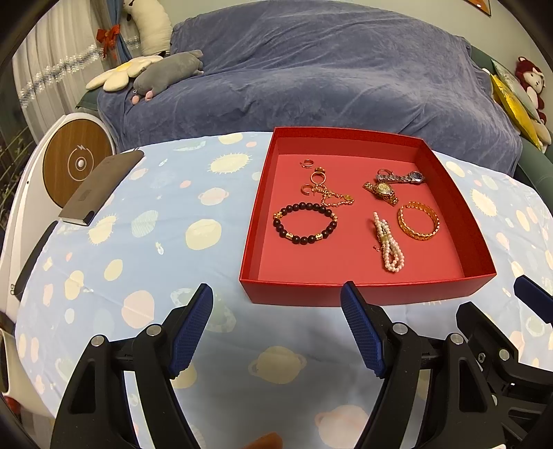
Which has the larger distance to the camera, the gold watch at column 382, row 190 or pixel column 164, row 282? The gold watch at column 382, row 190.
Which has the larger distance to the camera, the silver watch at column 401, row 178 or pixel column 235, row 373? The silver watch at column 401, row 178.
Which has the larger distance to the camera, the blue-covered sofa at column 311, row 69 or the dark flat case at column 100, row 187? The blue-covered sofa.
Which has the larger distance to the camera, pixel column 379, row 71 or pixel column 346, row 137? Pixel column 379, row 71.
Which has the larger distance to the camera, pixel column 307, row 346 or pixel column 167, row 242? Pixel column 167, row 242.
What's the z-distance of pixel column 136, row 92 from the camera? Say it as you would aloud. Seventy-six centimetres.
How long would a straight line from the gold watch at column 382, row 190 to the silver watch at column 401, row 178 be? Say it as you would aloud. Six centimetres.
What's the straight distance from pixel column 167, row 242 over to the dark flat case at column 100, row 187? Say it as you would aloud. Twenty-five centimetres.
